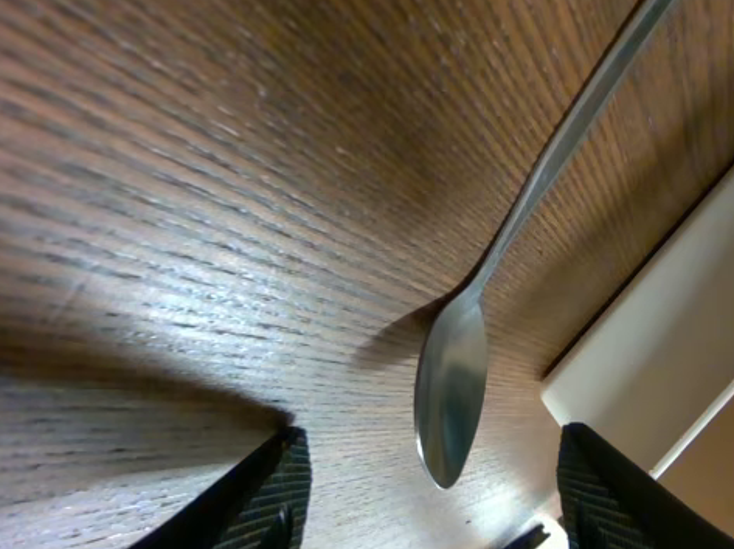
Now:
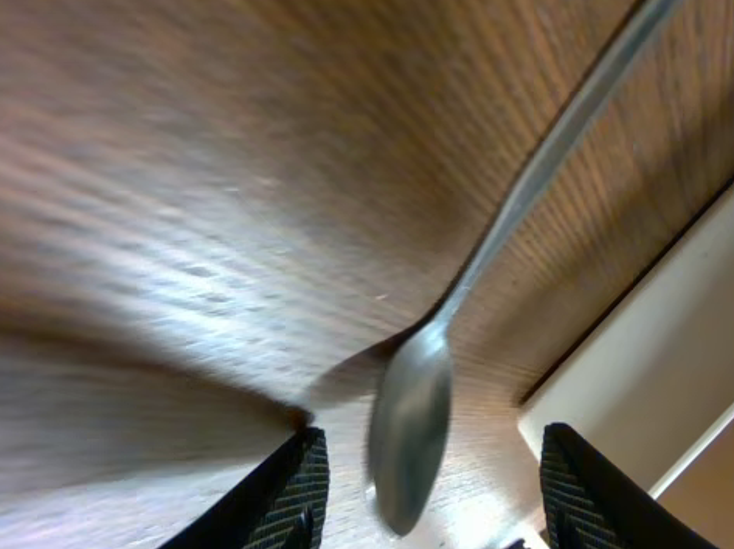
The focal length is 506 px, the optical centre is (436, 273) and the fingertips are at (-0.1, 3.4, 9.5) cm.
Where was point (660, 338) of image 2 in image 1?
[675, 309]
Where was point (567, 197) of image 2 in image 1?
[587, 168]
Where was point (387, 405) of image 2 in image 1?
[431, 365]
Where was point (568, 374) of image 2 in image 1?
[587, 348]
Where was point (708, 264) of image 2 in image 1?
[716, 240]
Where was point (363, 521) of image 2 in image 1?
[402, 491]
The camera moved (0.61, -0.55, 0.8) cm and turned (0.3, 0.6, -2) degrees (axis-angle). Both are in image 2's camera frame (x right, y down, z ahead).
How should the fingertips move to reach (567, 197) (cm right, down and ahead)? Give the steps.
Same point in image 1: (587, 168)
Lens distortion: small
Without the rotation = (587, 168) rotated by (-0.3, -0.6, 2) degrees = (585, 176)
Parallax in y = 176 − 197 = -21 px
Pixels from centre = 176 − 273 = -97 px
Depth = (focal length × move down − pixels from centre × move ahead) / parallax = (506 × (-0.55) − (-97) × 0.8) / (-21) = (-278.3 − (-77.6)) / (-21) = -200.7 / (-21) = 9.6 cm
Right of the camera = (x − centre x) × depth / focal length = (567 − 436) × 9.6 / 506 = 2.5 cm
Down from the camera = (y − centre y) × depth / focal length = (197 − 273) × 9.6 / 506 = -1.4 cm
Offset = (right, down, depth) − fingertips = (2.5, -1.4, 9.6) − (-0.1, 3.4, 9.5) = (2.6, -4.8, 0.1) cm
Is that point where the fingertips would close? no
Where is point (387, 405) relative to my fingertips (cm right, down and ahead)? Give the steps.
Same point in image 1: (431, 365)
Lens distortion: small
Without the rotation = (431, 365) rotated by (-0.3, -0.6, 2) degrees = (422, 367)
Parallax in y = 367 − 405 = -38 px
Pixels from centre = 367 − 273 = 94 px
Depth = (focal length × move down − pixels from centre × move ahead) / parallax = (506 × (-0.55) − 94 × 0.8) / (-38) = (-278.3 − 75.2) / (-38) = -353.5 / (-38) = 9.3 cm
Right of the camera = (x − centre x) × depth / focal length = (387 − 436) × 9.3 / 506 = -0.9 cm
Down from the camera = (y − centre y) × depth / focal length = (405 − 273) × 9.3 / 506 = 2.4 cm
Offset = (right, down, depth) − fingertips = (-0.9, 2.4, 9.3) − (-0.1, 3.4, 9.5) = (-0.8, -1.0, -0.2) cm
Is that point where the fingertips would close? yes
